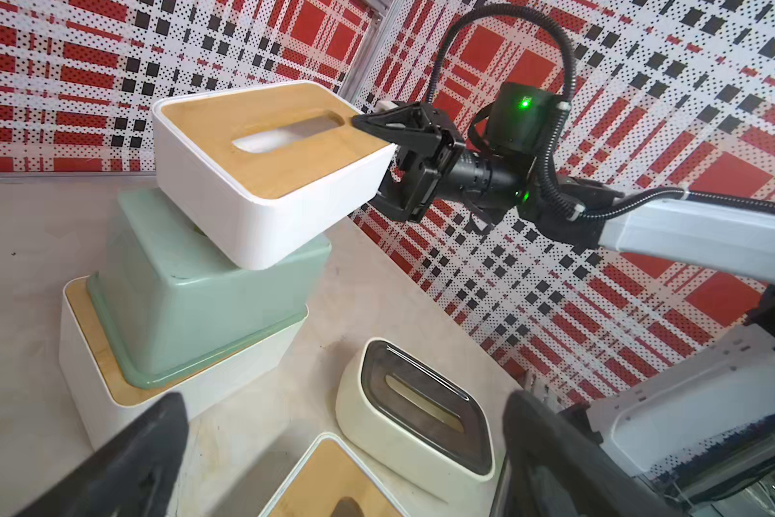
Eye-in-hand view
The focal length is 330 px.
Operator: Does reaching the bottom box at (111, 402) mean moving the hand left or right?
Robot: Left
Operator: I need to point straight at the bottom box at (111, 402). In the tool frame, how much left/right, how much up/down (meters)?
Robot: Left 0.170 m and down 0.128 m
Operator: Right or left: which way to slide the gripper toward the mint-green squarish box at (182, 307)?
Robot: Left
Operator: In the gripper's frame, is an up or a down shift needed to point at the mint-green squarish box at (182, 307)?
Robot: Down
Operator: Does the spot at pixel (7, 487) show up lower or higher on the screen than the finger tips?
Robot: Lower
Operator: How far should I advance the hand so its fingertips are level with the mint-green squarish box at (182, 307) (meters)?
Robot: 0.118 m
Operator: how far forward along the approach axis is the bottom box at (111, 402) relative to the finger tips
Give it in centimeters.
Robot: 9.6 cm
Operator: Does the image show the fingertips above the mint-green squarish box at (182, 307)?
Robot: No
